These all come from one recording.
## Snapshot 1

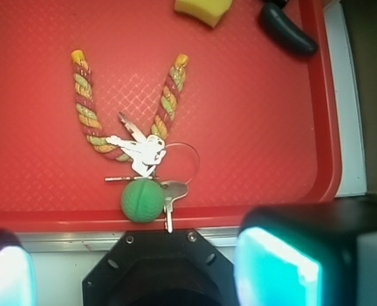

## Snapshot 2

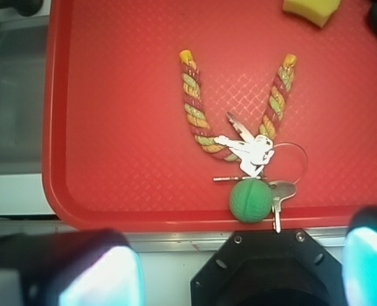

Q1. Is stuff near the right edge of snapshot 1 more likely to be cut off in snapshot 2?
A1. yes

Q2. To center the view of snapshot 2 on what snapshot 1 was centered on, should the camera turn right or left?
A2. right

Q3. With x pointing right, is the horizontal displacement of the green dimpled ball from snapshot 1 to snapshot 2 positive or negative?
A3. positive

